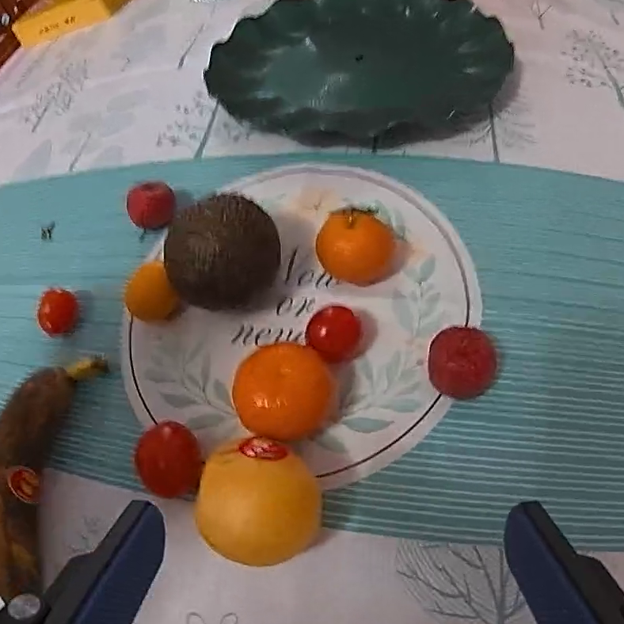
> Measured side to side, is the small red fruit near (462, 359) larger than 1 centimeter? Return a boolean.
true
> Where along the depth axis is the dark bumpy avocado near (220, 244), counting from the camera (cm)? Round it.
approx. 22 centimeters
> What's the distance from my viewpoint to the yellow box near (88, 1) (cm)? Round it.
approx. 44 centimeters
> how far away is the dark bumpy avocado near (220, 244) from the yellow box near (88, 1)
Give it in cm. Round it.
approx. 56 centimeters
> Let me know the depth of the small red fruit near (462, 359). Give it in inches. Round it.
approx. 8 inches
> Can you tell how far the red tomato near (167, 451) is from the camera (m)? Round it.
approx. 0.21 meters
